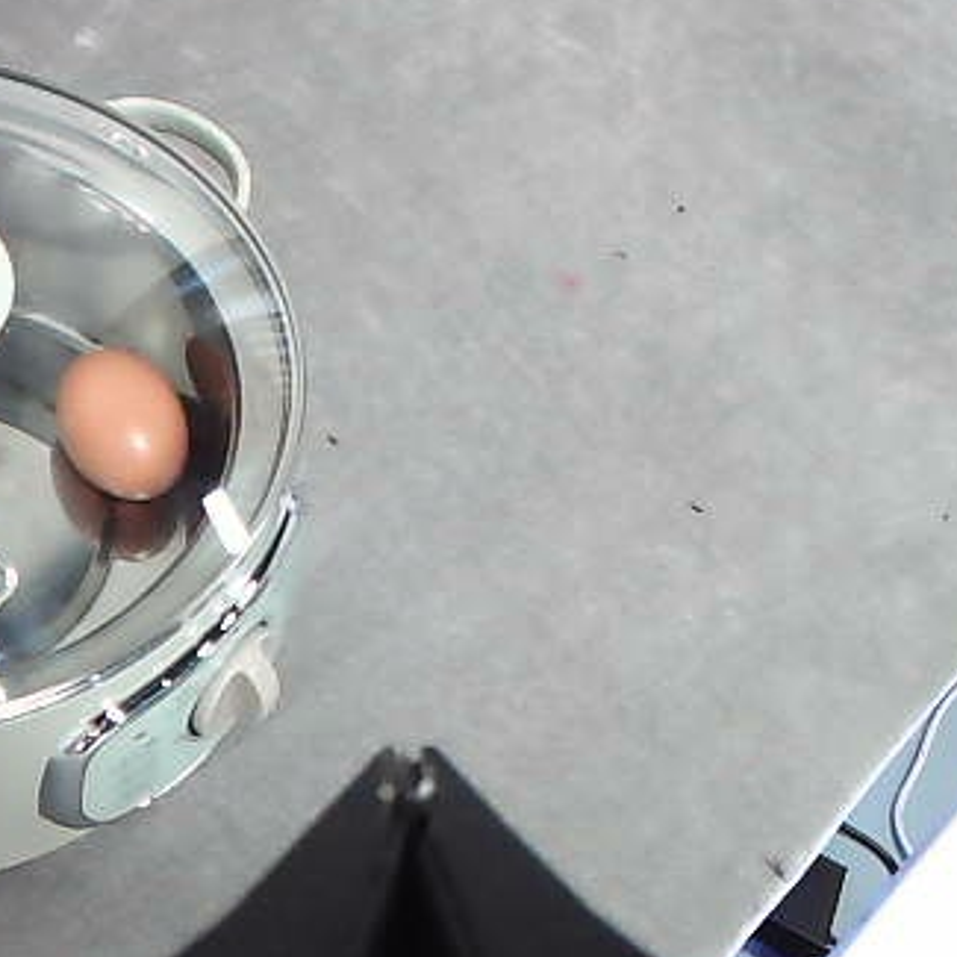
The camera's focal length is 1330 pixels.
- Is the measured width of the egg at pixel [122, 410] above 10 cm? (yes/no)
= no
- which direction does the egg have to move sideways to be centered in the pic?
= right
